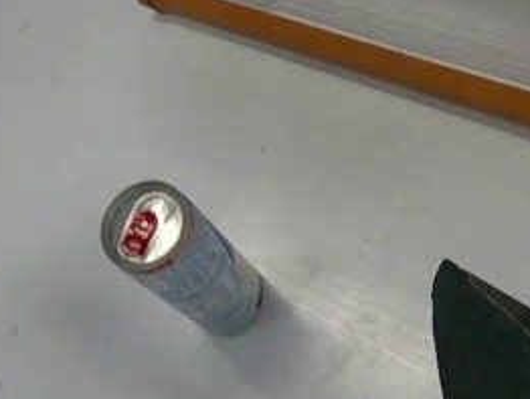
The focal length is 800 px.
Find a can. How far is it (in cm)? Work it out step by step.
Pixel: (156, 235)
Endpoints: (151, 291), (216, 226)
Span in pixels = √((216 - 151)² + (291 - 226)²) = 92 px
True span ≈ 5.0 cm
Distance from the camera = focal length · true span / span in pixels = 800 · 5.0 / 92 = 43.5 cm
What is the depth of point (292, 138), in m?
0.569
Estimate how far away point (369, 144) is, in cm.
54.5
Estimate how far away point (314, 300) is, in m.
0.512
